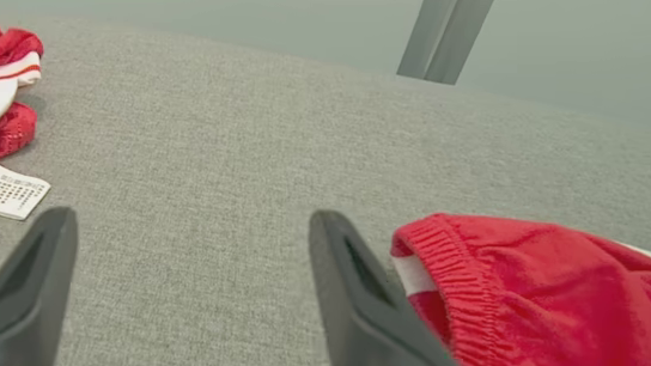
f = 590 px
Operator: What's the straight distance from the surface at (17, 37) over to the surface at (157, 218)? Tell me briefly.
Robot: Measured in 3D, the distance from the surface at (17, 37) to the surface at (157, 218) is 12.5 cm.
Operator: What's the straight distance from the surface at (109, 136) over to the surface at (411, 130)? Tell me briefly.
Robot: Measured in 3D, the distance from the surface at (109, 136) to the surface at (411, 130) is 18.0 cm.
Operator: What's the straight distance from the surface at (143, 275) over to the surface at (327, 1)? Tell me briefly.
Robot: Measured in 3D, the distance from the surface at (143, 275) to the surface at (327, 1) is 56.6 cm.
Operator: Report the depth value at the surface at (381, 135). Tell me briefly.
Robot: Looking through the camera, the surface at (381, 135) is about 35.6 cm away.
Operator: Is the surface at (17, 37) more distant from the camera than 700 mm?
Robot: no
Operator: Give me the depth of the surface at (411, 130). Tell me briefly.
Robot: From the lens, the surface at (411, 130) is about 37.2 cm away.
